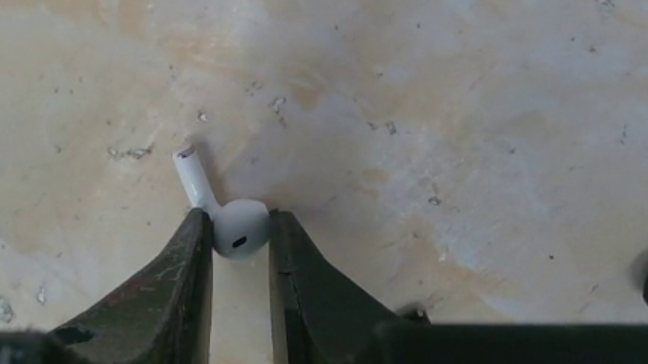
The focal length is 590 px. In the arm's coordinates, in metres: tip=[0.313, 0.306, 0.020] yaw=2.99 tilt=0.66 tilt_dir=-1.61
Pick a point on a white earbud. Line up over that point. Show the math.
White earbud: pixel (236, 225)
Going straight down, the gripper lands at: (248, 219)
Gap right in the image ≈ -0.003 m
Gap up in the image ≈ -0.001 m
Image right, in the arm's axes = (cos(yaw), sin(yaw)) = (cos(2.99), sin(2.99)) = (-0.989, 0.151)
Image up, in the arm's axes = (-sin(yaw), cos(yaw)) = (-0.151, -0.989)
Move = gap right * image right + gap up * image up = -0.003 * (-0.989, 0.151) + (-0.001) * (-0.151, -0.989) = (0.003, 0.001) m
Target = tip + move = (0.313, 0.306) + (0.003, 0.001) = (0.316, 0.307) m
Distance to move = sqrt(0.003^2 + 0.001^2) = 0.003 m
Lined up before the move (within 0.02 m)? 0.003 < 0.02, so yes
